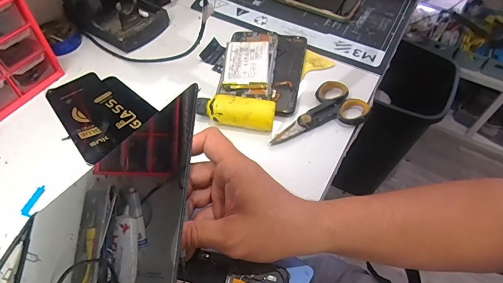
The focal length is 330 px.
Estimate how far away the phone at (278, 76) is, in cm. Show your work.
Opposite edges: (294, 36), (279, 115)
Real size across the line of sight ≈ 11.6 cm
Size in the image = √((294 - 279)² + (115 - 36)²) = 80 px
Distance from the camera = focal length × real size / size in the image = 330 × 11.6 / 80 = 47.9 cm
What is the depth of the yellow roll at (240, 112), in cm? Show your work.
Opposite edges: (206, 107), (274, 117)
Real size across the line of sight ≈ 8.4 cm
Size in the image = √((274 - 206)² + (117 - 107)²) = 69 px
Distance from the camera = focal length × real size / size in the image = 330 × 8.4 / 69 = 40.2 cm
